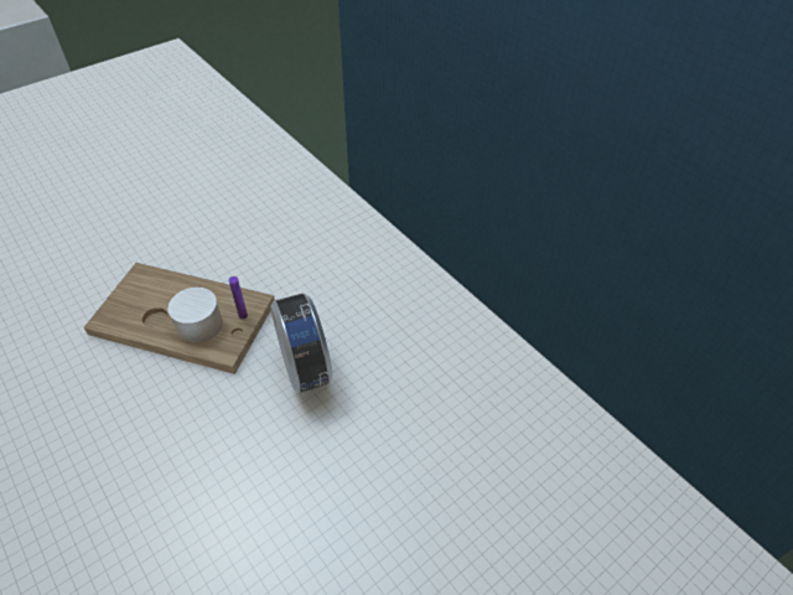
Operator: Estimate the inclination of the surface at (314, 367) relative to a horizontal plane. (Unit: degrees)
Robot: 71°
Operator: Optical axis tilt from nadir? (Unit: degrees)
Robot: 41°
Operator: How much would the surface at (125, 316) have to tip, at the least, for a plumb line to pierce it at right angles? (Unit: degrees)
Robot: 0°
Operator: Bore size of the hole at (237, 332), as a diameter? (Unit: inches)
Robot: 0.4 in
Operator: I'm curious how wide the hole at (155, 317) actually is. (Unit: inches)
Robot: 1.0 in
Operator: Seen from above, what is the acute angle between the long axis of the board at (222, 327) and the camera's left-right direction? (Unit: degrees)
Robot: 17°
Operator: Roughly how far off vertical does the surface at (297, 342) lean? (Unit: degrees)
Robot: 53°
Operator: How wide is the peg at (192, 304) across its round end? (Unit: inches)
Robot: 1.7 in
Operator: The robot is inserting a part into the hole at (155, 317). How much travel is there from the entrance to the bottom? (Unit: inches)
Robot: 0.3 in
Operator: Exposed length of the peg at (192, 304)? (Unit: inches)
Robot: 1.2 in
